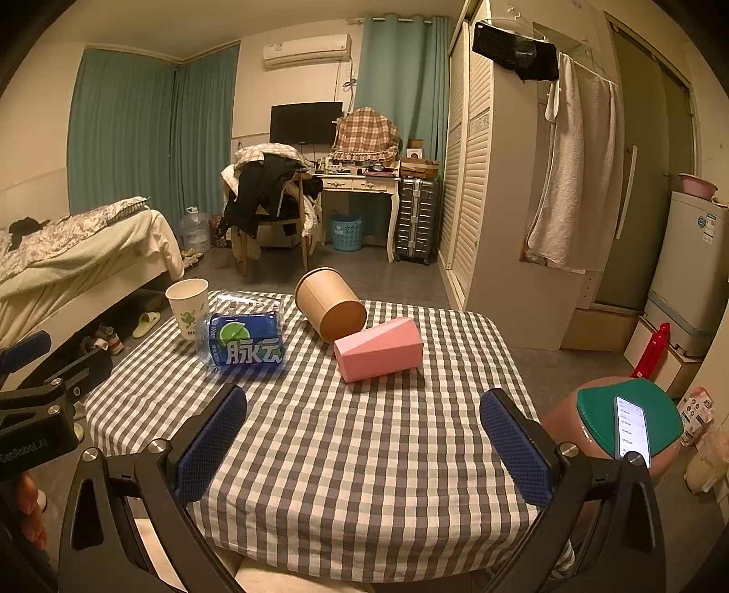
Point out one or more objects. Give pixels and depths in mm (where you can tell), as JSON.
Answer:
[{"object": "blue-labelled plastic bottle", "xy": [241, 345], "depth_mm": 307}, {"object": "pink faceted cup", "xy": [379, 350], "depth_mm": 310}, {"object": "brown paper cup", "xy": [330, 304], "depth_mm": 361}, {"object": "phone", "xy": [630, 424]}]

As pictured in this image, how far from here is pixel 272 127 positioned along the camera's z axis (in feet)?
7.457

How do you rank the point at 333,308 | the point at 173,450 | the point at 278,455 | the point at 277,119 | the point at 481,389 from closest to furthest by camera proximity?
the point at 173,450 → the point at 278,455 → the point at 481,389 → the point at 333,308 → the point at 277,119

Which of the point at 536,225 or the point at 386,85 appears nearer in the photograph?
the point at 536,225

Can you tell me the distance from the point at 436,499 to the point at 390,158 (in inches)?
96.92

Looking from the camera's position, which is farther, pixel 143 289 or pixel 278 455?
pixel 143 289

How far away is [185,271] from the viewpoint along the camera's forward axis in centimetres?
197.0

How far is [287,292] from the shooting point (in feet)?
5.543

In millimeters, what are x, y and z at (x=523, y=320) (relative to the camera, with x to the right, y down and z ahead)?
(763, 67, 1196)

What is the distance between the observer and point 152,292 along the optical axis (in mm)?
1459

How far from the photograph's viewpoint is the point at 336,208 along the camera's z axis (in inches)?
101.00

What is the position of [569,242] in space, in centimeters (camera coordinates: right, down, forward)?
(86.6, -27.1, 93.5)

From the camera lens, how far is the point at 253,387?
0.998ft

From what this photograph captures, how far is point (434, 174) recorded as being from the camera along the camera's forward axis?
2.073m

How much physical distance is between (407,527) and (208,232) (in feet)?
9.591

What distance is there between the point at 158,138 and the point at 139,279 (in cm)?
252.2

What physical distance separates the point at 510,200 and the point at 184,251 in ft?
8.177

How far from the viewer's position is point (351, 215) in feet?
8.343
